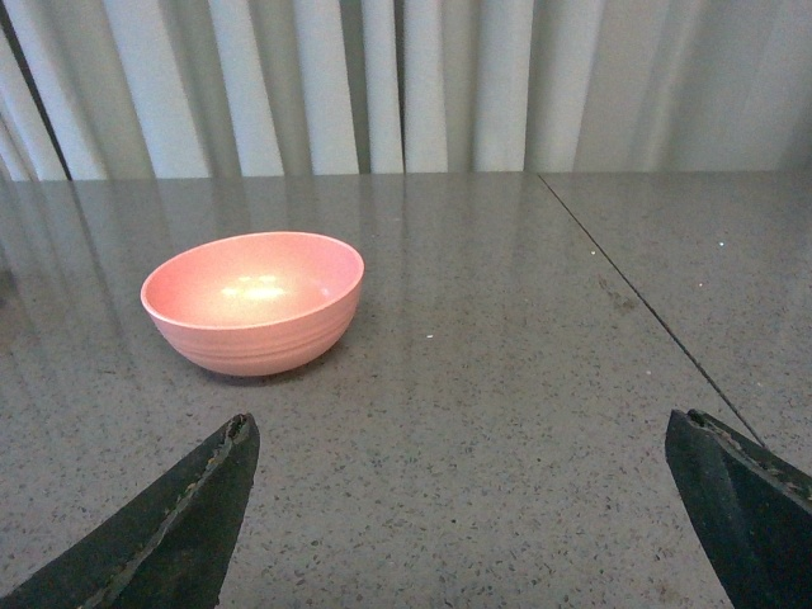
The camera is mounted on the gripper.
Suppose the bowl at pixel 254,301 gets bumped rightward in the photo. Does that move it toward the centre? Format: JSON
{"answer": "yes"}
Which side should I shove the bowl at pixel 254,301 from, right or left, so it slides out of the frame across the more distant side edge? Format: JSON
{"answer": "left"}
